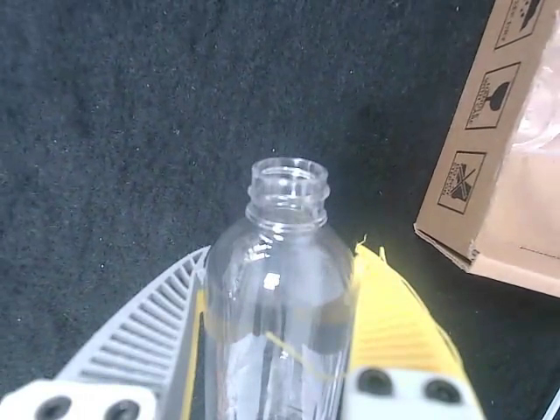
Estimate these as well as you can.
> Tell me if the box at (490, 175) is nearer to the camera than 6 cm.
No
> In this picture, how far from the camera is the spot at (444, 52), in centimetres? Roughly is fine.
17 cm
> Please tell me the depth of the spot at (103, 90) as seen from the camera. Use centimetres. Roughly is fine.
17 cm
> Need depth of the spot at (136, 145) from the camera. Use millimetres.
170 mm
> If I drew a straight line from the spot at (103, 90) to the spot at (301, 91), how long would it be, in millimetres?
83 mm
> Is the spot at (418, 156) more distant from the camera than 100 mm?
Yes
